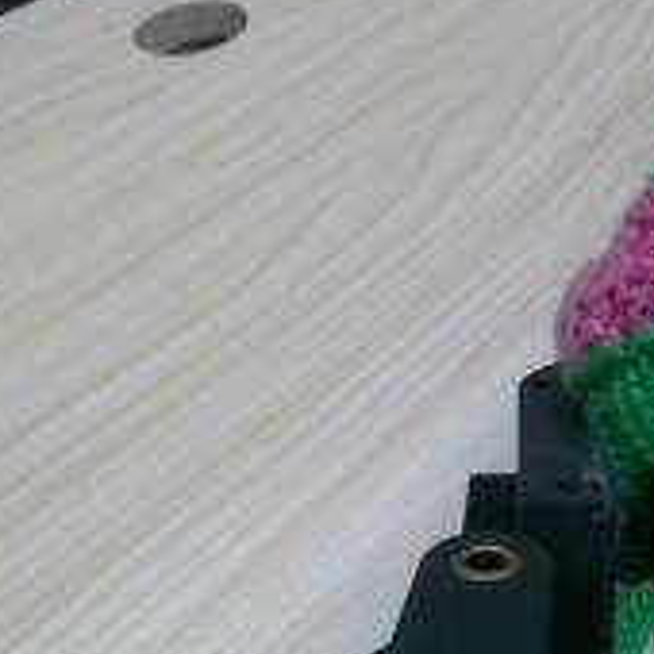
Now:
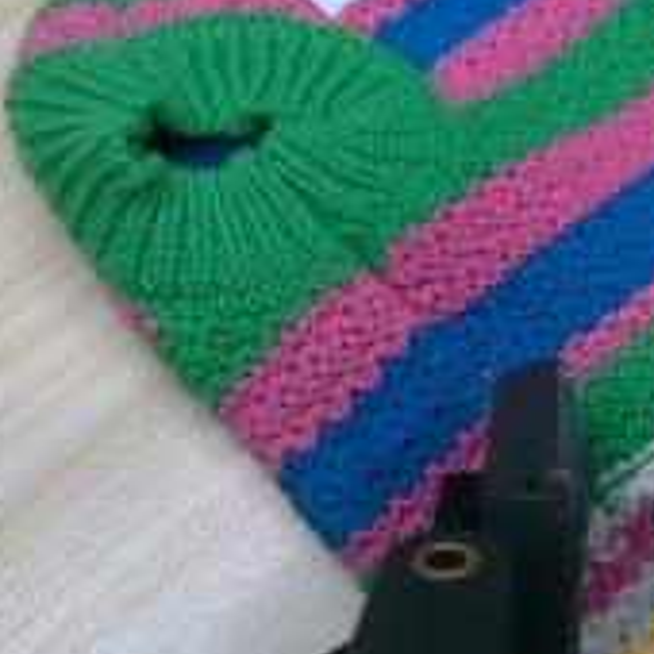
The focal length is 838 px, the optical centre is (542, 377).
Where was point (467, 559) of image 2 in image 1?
on the gripper
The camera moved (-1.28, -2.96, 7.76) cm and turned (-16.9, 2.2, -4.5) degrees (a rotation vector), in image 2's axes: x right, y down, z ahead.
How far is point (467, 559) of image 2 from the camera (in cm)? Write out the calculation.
In image 1: it moves with the camera, so can't triangulate
Depth ≈ 6.9 cm
